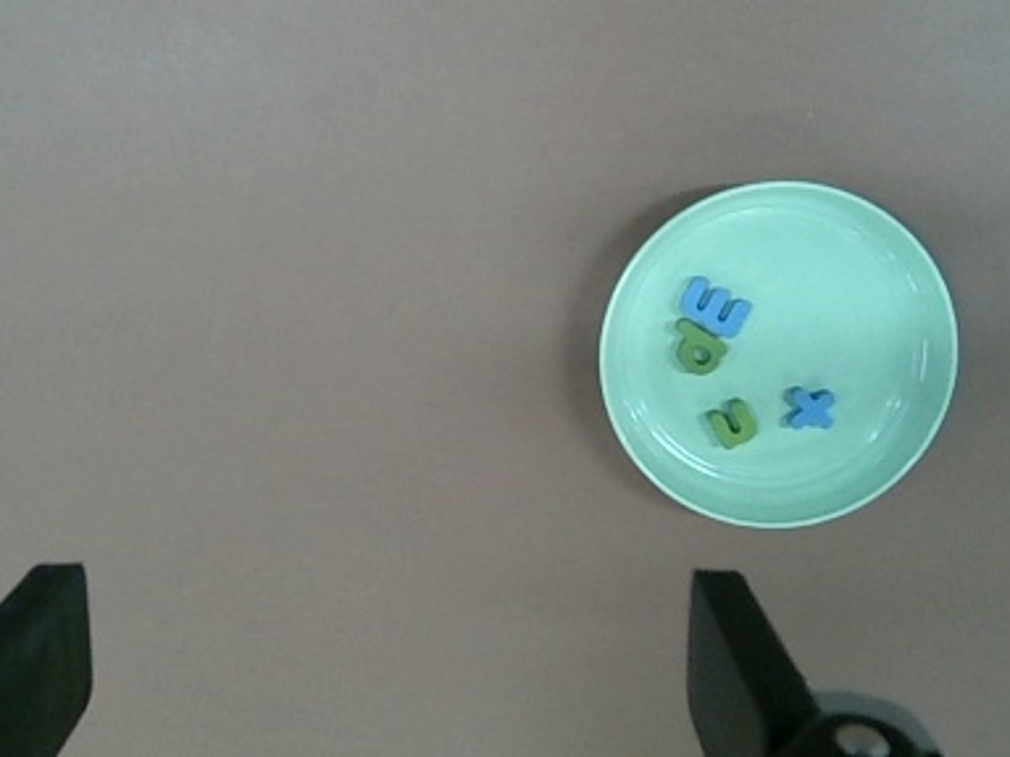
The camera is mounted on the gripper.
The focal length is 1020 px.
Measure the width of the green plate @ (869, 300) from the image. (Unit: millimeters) Looks like 199 mm.
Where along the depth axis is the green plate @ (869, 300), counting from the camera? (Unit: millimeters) Estimated at 585 mm.
